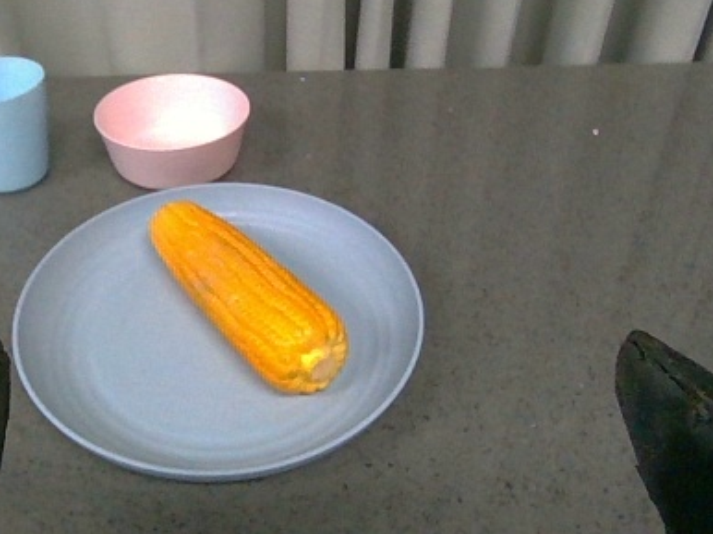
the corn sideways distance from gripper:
left 0.009 m
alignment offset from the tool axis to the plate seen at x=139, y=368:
left 0.068 m / down 0.214 m
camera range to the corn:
0.387 m
